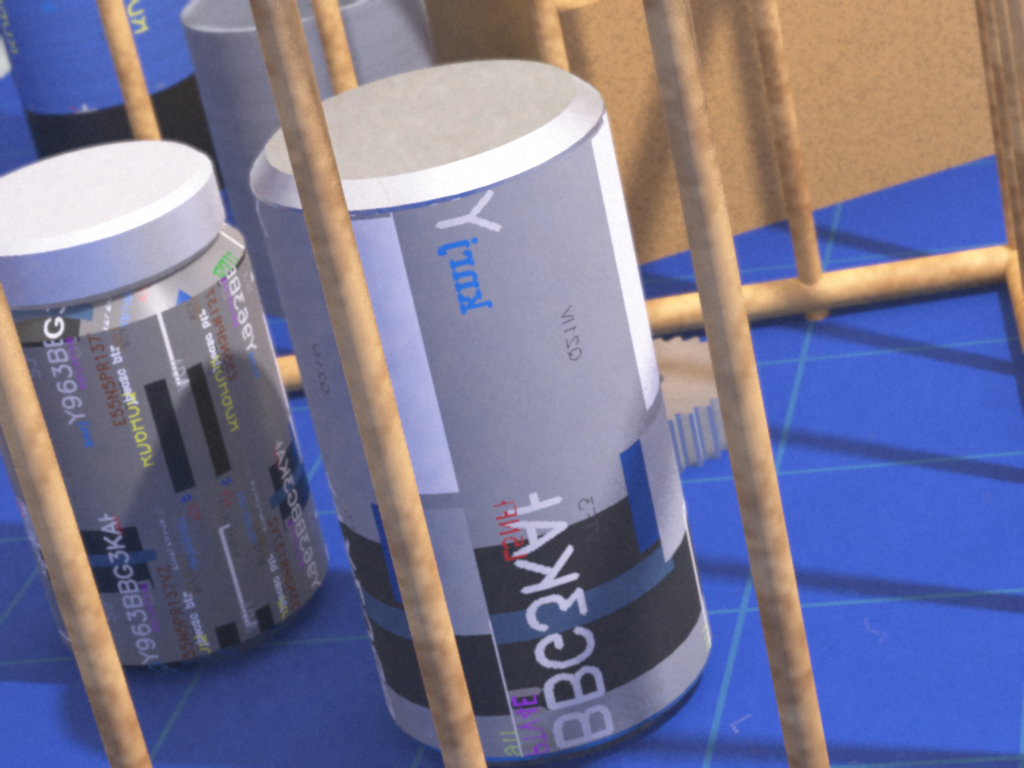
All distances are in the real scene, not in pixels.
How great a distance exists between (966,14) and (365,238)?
1.028 ft

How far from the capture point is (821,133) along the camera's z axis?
0.714 m

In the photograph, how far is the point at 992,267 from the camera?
25.36 inches

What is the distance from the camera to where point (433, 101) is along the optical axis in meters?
0.481

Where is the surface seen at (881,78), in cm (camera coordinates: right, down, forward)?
(10.1, -8.4, 71.4)

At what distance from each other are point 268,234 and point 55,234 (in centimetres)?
6.7

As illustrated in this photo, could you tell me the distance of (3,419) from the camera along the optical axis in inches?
15.01

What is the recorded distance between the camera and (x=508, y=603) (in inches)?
18.83

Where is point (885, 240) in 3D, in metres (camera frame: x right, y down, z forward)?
(0.099, -0.038, 0.693)

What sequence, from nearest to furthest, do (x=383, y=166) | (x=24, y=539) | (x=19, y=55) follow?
(x=383, y=166) → (x=24, y=539) → (x=19, y=55)

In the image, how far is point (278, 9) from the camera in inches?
13.79

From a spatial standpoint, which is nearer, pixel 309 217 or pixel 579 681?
pixel 309 217

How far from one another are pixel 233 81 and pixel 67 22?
0.122 meters

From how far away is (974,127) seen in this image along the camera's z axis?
72.7 cm

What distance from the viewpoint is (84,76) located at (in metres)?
0.806

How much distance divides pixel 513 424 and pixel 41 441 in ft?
0.349

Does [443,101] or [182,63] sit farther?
[182,63]

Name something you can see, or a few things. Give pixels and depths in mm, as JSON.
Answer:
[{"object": "can", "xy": [503, 403], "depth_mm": 462}]
